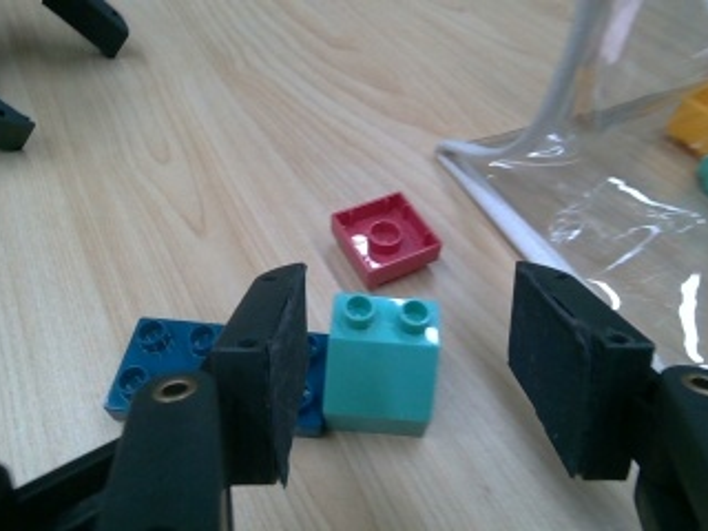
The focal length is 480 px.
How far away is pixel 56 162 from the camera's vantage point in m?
0.219

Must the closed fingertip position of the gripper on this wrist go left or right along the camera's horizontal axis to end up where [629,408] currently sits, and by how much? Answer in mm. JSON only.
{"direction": "right", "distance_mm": 29}

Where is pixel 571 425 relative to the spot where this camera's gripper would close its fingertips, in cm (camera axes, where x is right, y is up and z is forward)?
(2.3, -2.0, -3.5)

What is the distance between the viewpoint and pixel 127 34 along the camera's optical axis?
0.864 feet

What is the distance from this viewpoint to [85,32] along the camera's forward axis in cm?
26.3

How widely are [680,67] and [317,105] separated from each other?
9.12 inches

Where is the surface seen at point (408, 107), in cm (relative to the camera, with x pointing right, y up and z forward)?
(2.9, 8.5, 25.7)

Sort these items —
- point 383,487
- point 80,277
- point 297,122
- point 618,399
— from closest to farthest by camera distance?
point 618,399, point 383,487, point 80,277, point 297,122

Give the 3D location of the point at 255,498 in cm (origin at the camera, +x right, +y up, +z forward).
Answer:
(-2.8, -6.6, 13.6)

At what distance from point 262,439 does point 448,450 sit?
3.52 inches

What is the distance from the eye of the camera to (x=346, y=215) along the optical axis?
18.7 cm

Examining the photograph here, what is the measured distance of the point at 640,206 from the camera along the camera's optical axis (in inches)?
8.51

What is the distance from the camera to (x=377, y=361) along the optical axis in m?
0.137

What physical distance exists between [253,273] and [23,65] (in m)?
0.197

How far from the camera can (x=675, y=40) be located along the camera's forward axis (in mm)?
316

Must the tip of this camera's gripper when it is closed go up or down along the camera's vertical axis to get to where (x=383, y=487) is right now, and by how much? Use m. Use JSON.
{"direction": "down", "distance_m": 0.058}

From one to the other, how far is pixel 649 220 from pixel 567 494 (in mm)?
134

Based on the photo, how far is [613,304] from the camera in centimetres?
18.2

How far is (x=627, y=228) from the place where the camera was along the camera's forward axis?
0.207 meters

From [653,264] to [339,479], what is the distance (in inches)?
6.06

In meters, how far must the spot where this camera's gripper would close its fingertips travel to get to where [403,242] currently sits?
0.077

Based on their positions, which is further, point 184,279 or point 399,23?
point 399,23

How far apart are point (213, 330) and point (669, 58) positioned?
32.6 centimetres

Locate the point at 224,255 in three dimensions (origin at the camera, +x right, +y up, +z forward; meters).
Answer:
(-0.050, 0.004, 0.190)

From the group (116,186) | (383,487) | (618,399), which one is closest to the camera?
(618,399)

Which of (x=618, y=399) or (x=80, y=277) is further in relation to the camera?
(x=80, y=277)
